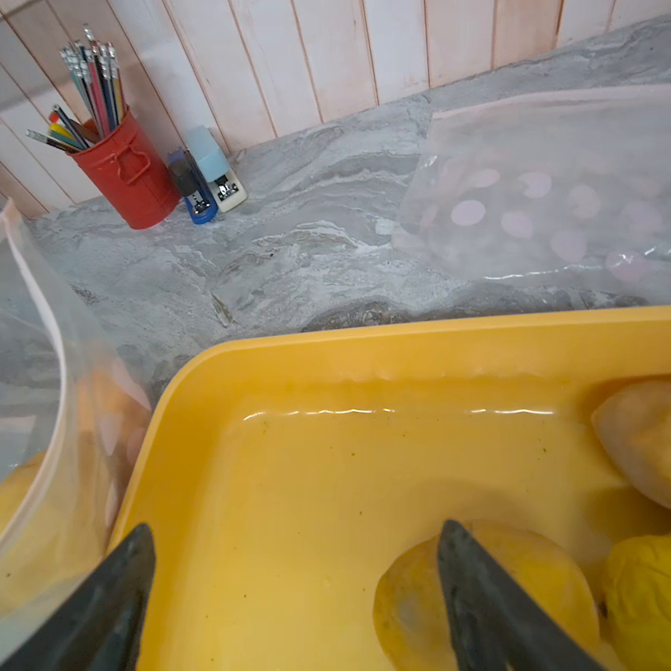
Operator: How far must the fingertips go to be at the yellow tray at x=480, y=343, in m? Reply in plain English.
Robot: From the fingertips, the distance to the yellow tray at x=480, y=343 comes to 0.169 m.
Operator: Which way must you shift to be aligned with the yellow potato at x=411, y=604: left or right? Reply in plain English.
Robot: Aligning the TCP with the yellow potato at x=411, y=604 requires a shift to the right.
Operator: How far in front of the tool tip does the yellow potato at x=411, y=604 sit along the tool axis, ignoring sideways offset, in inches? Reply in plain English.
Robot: Counting only the direction the gripper points, the yellow potato at x=411, y=604 is ahead of the jaw tips by 1.4 in.
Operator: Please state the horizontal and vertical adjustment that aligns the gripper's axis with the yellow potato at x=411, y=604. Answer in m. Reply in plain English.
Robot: In the end effector's frame, pointing the fingers straight at the yellow potato at x=411, y=604 calls for a shift of 0.049 m right and 0.086 m down.
